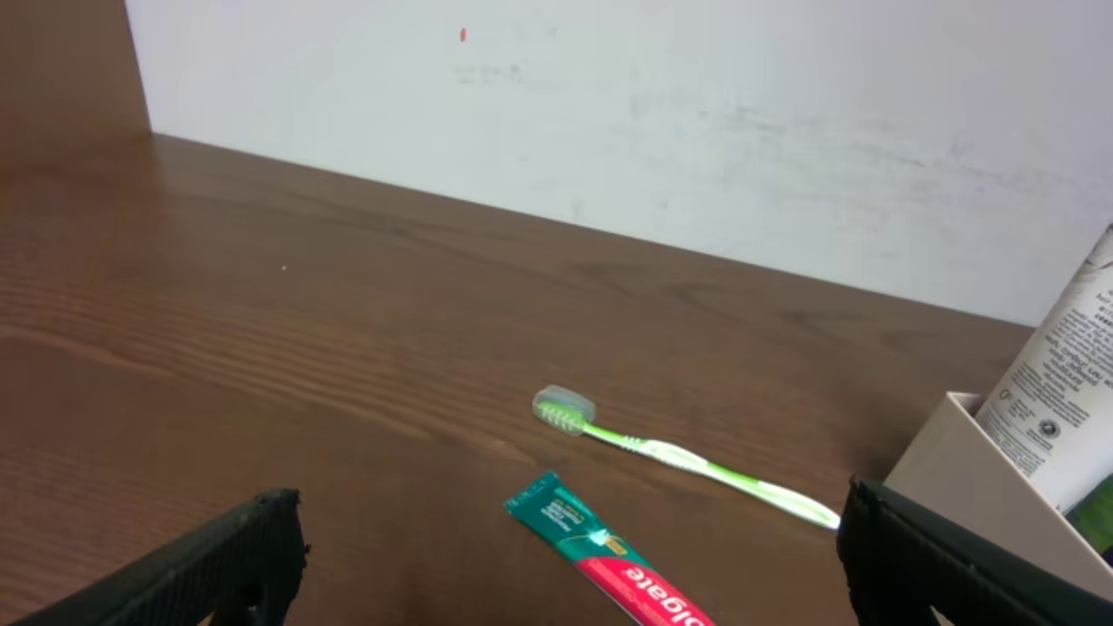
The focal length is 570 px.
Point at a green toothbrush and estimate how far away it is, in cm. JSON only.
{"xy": [562, 407], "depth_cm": 35.5}
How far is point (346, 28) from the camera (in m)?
0.559
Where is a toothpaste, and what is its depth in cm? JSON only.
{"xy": [546, 506], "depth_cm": 29.1}
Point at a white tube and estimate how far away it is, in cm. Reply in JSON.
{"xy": [1046, 414], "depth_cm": 24.3}
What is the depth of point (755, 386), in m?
0.426
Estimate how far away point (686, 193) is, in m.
0.592
